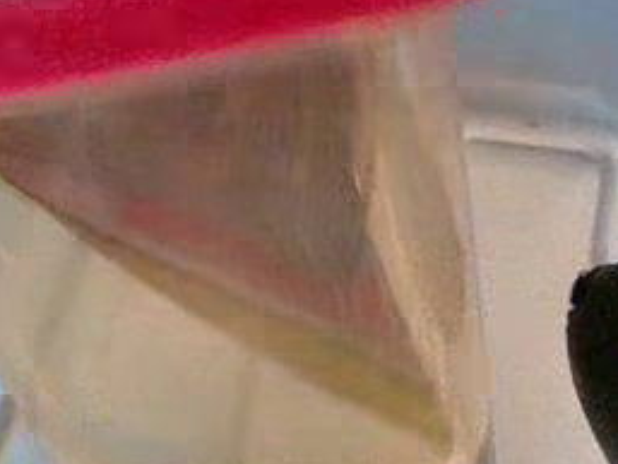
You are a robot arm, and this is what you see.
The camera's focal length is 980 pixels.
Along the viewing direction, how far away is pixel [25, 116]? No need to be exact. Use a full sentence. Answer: Measured from the camera, pixel [25, 116] is 8 cm away.
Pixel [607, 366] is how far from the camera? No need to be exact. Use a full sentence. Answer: From the viewpoint of this photo, pixel [607, 366] is 10 cm away.
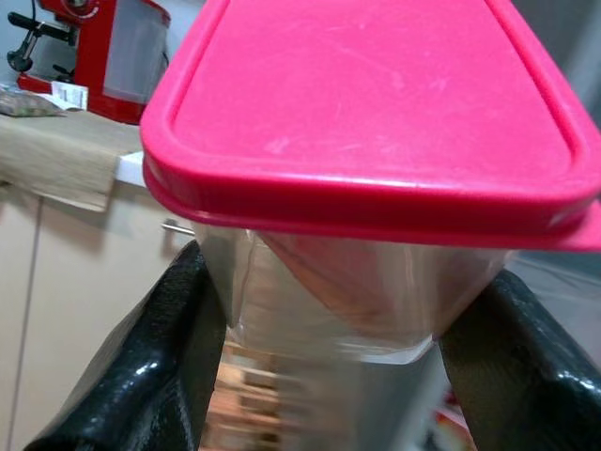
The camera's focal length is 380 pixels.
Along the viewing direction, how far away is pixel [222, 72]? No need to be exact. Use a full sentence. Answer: Measured from the camera, pixel [222, 72] is 6 cm away.
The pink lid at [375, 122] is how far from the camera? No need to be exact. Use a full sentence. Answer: From the viewpoint of this photo, the pink lid at [375, 122] is 6 cm away.
